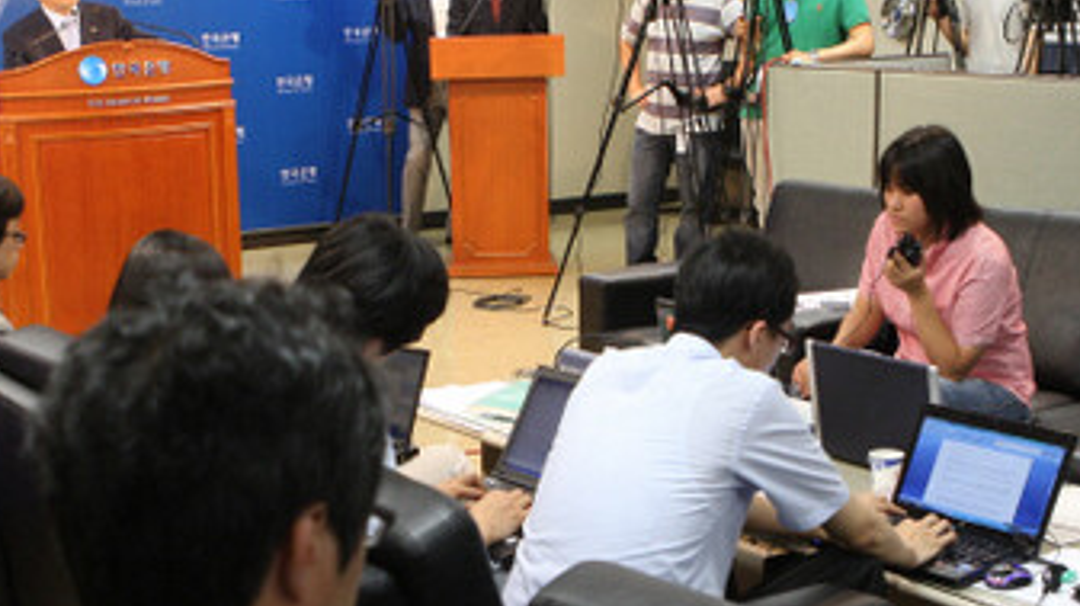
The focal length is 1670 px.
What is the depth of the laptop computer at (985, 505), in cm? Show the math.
Edges: (999, 418), (952, 584)
Real span ≈ 27.9 cm
Apparent span = √((999 − 952)² + (584 − 418)²) = 173 px
Depth = focal length × real span / apparent span = 1670 × 27.9 / 173 = 269.3 cm
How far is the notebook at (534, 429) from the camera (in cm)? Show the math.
Edges: (560, 369), (508, 487)
Real span ≈ 24.2 cm
Apparent span = √((560 − 508)² + (487 − 369)²) = 129 px
Depth = focal length × real span / apparent span = 1670 × 24.2 / 129 = 313.3 cm
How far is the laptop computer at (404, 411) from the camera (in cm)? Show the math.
Edges: (415, 347), (397, 461)
Real span ≈ 22.6 cm
Apparent span = √((415 − 397)² + (461 − 347)²) = 115 px
Depth = focal length × real span / apparent span = 1670 × 22.6 / 115 = 328.2 cm
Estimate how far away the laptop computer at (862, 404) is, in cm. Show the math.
Edges: (811, 402), (933, 402)
Real span ≈ 23.6 cm
Apparent span = 933 − 811 = 122 px
Depth = focal length × real span / apparent span = 1670 × 23.6 / 122 = 323.0 cm
